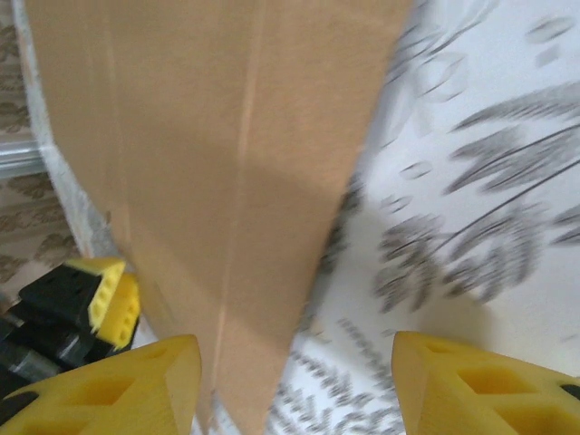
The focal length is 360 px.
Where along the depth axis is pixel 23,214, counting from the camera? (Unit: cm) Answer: Roughly 57.3 cm
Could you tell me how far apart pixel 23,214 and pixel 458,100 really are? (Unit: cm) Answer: Roughly 69.1 cm
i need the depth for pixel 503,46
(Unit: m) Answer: Roughly 0.063 m
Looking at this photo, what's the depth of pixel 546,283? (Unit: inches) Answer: Roughly 2.7 in
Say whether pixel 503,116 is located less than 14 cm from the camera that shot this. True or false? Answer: True
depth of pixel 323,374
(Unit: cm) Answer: Roughly 13.4 cm
